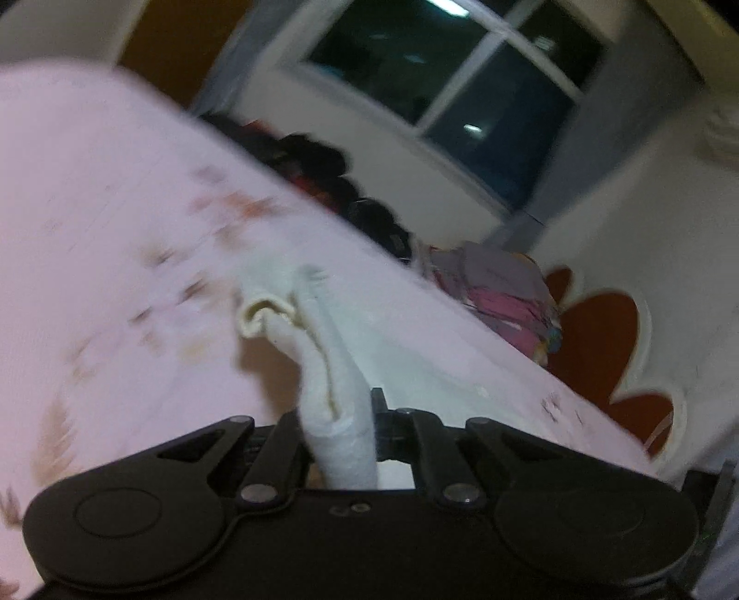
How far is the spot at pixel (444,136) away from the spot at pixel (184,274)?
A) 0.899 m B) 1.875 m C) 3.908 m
B) 1.875 m
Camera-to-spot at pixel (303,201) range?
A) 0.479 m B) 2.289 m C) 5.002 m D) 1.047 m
A) 0.479 m
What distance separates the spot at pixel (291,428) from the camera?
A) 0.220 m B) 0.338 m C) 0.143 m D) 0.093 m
D) 0.093 m
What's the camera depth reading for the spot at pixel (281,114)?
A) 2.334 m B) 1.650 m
B) 1.650 m
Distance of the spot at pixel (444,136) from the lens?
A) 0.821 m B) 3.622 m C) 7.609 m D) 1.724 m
D) 1.724 m
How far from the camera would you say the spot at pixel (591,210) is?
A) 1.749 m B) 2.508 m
A) 1.749 m
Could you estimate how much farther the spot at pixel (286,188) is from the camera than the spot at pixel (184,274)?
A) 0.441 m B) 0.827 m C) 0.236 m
C) 0.236 m
